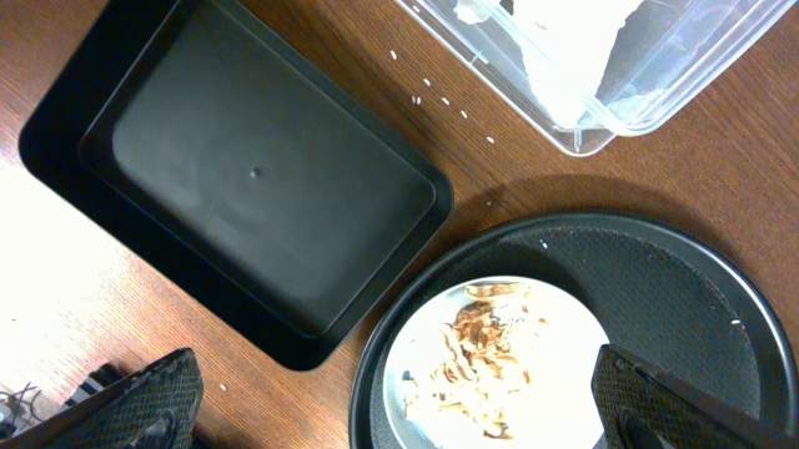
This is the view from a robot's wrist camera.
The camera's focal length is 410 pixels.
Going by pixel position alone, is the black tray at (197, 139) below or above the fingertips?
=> above
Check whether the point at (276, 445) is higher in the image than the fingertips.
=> no
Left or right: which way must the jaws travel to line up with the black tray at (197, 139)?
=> left
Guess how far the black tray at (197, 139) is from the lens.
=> 12.7 inches
